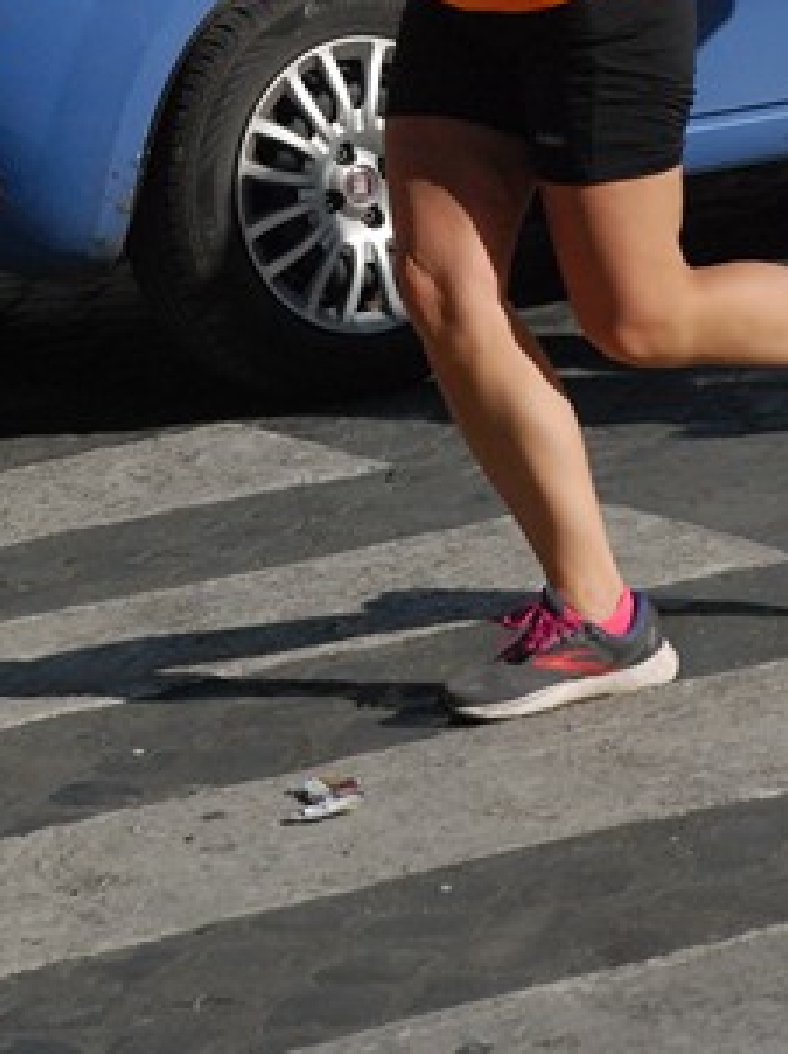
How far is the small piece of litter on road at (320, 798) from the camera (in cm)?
515.2
